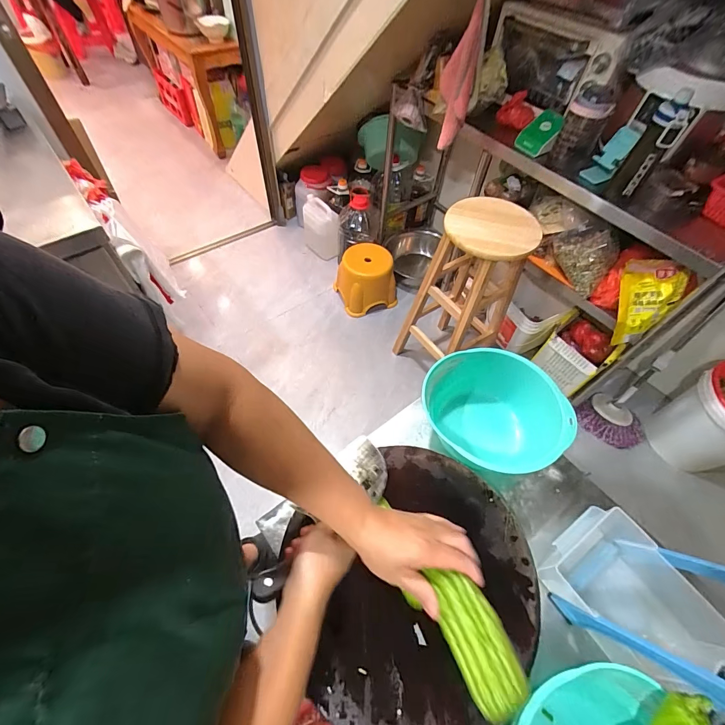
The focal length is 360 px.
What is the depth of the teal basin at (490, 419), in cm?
60.4
